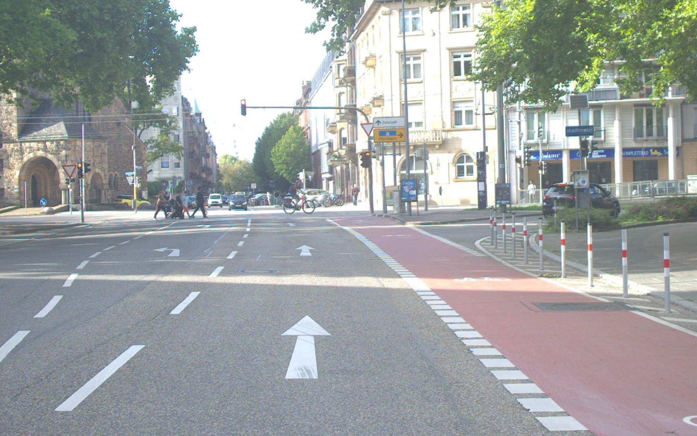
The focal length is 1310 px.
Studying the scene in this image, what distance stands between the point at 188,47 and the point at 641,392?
187 ft

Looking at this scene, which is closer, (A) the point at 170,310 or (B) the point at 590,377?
(B) the point at 590,377

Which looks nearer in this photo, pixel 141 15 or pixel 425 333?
pixel 425 333

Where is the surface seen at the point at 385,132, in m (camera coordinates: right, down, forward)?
(1.69, -3.88, 59.82)

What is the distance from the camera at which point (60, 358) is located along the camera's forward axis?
37.4 ft

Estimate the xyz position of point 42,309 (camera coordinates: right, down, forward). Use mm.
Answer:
(-3733, 1111, 15963)

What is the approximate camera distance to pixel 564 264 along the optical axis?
83.3ft

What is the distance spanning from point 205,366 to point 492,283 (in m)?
9.76

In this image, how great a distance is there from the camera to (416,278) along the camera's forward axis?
21.3 metres

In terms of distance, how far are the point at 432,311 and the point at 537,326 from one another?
6.41 feet

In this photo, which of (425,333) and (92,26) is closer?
(425,333)

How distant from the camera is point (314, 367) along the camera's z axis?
10.9m

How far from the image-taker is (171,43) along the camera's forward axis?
63947 mm

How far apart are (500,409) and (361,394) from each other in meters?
1.09

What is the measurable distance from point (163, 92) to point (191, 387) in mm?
58583

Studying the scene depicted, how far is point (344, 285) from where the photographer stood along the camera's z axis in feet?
65.1

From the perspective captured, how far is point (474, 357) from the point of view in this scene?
11618 mm

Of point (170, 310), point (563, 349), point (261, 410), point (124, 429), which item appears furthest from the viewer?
point (170, 310)

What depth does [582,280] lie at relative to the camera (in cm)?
2101

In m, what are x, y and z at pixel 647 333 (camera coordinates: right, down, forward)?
(3.05, 1.17, 13.35)

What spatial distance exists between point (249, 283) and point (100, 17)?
3366 cm

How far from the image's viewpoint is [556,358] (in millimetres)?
11527

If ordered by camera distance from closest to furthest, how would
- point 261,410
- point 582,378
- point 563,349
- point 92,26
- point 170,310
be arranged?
point 261,410 < point 582,378 < point 563,349 < point 170,310 < point 92,26
